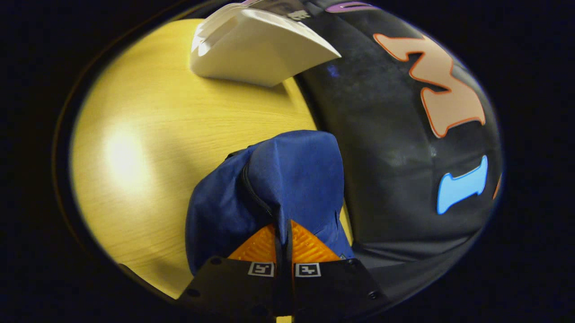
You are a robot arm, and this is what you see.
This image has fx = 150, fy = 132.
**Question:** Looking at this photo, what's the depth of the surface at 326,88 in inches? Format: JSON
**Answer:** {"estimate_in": 15.9}

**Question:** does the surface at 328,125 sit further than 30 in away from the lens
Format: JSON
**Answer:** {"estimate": false}

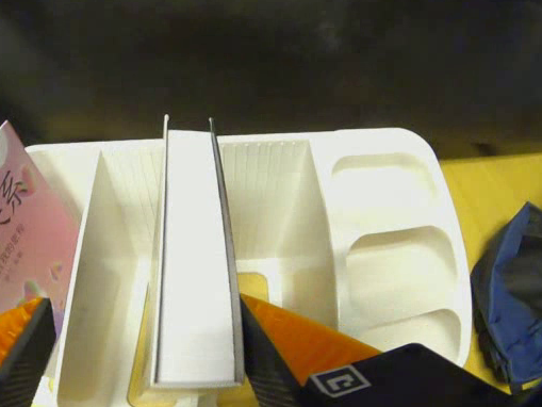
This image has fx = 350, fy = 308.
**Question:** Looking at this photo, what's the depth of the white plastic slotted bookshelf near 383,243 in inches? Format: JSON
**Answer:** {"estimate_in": 9.2}

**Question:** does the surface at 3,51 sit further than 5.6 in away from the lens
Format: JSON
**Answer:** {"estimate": true}

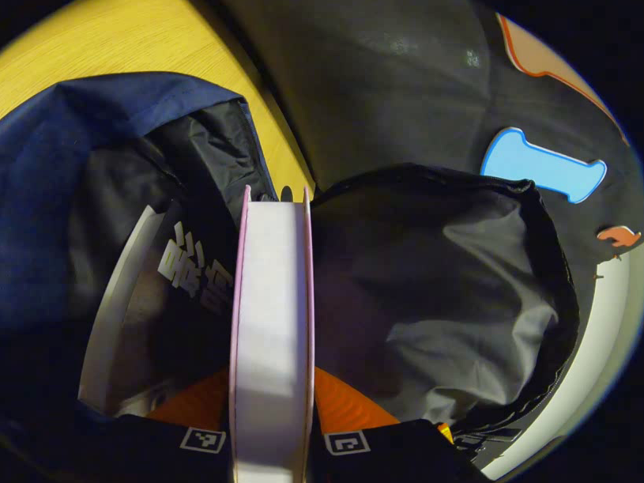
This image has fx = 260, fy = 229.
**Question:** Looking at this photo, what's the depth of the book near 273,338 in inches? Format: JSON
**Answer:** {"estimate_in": 3.6}

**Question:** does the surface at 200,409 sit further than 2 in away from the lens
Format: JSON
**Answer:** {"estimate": true}

